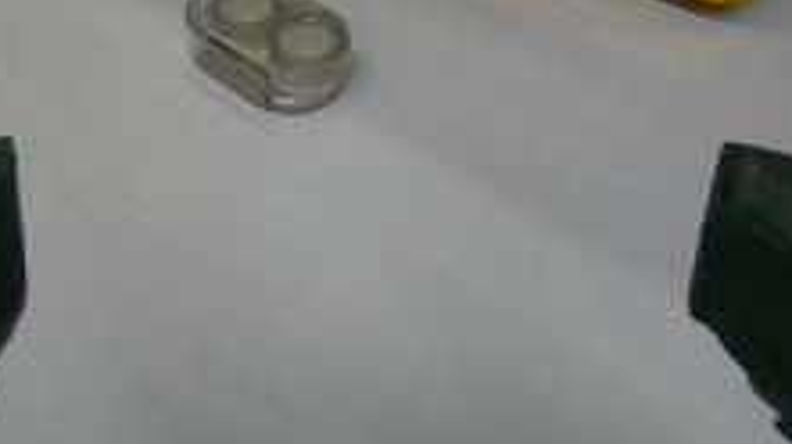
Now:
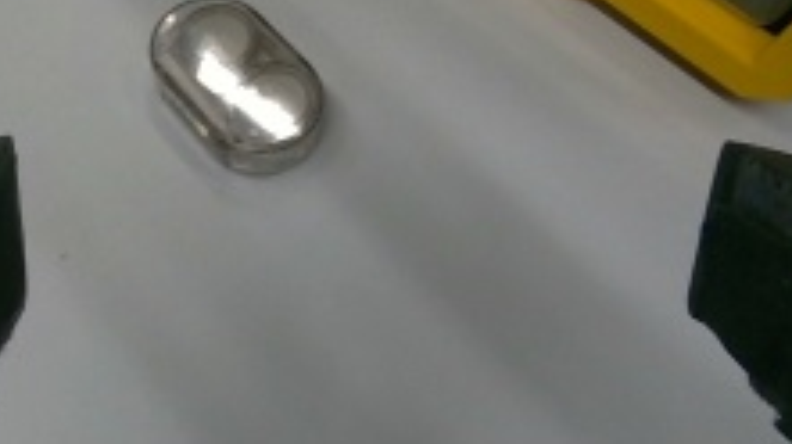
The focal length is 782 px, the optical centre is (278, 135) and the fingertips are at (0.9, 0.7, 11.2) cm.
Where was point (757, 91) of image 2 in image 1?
out of view
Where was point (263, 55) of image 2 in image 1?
[289, 11]
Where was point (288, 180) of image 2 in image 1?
[326, 115]
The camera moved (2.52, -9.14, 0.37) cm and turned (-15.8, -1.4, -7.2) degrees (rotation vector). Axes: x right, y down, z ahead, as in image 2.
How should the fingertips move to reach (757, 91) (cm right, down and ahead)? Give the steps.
In image 1: out of view, so can't triangulate
Depth by eye ≈ 25.3 cm
Right of the camera ≈ 15.7 cm
Down from the camera ≈ -1.4 cm
From the fingertips = (right, down, depth) − fingertips = (15.7, -1.4, 25.3) − (0.9, 0.7, 11.2) = (14.8, -2.1, 14.1) cm
Between the fingers? no
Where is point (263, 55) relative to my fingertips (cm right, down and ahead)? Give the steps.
In image 1: (289, 11)
Lens distortion: small
Without the rotation = (289, 11) rotated by (15.8, 1.4, 7.2) degrees = (341, -222)
Shift in y = -222 − 55 = -277 px
Pixels from centre = -222 − 135 = -357 px
Depth = (focal length × move down − pixels from centre × move ahead) ÷ shift = (782 × (-9.14) − (-357) × 0.37) ÷ (-277) = (-7147.48 − (-132.09)) ÷ (-277) = -7015.39 ÷ (-277) = 25.3 cm
Right of the camera = (x − centre x) × depth ÷ focal length = (263 − 278) × 25.3 ÷ 782 = -0.5 cm
Down from the camera = (y − centre y) × depth ÷ focal length = (55 − 135) × 25.3 ÷ 782 = -2.6 cm
From the fingertips = (right, down, depth) − fingertips = (-0.5, -2.6, 25.3) − (0.9, 0.7, 11.2) = (-1.4, -3.3, 14.1) cm
Between the fingers? no
